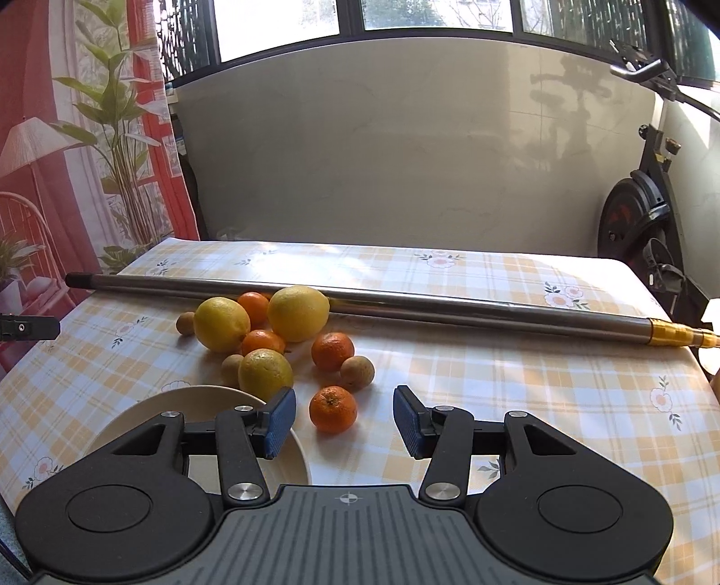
camera distance: the spot at pixel (507, 74) less than the spot at pixel (477, 235)? (yes/no) Answer: Yes.
Does the spot at pixel (485, 220) or the spot at pixel (120, 116) sit farther from the camera? Answer: The spot at pixel (485, 220).
need distance the spot at pixel (507, 74) to the spot at pixel (485, 220)
Use centimeters. Answer: 65.7 cm.
Depth of the spot at pixel (342, 285) from the viewer (centimeters)? Answer: 42.8 cm.
